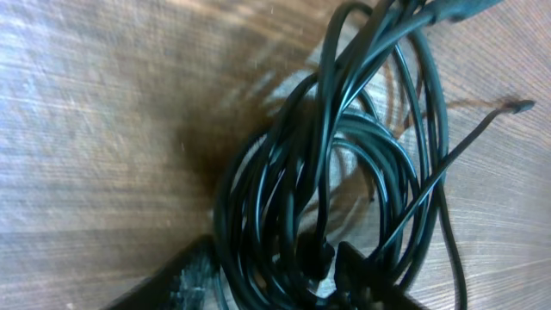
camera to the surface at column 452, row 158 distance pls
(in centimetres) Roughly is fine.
roughly 16 cm
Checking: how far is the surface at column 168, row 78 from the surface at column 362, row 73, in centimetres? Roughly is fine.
roughly 6 cm
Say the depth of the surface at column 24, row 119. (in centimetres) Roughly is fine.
roughly 6 cm
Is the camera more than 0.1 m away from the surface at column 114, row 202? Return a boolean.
false
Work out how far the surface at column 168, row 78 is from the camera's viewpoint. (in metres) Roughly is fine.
roughly 0.08 m
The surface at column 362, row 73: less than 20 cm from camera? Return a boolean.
true
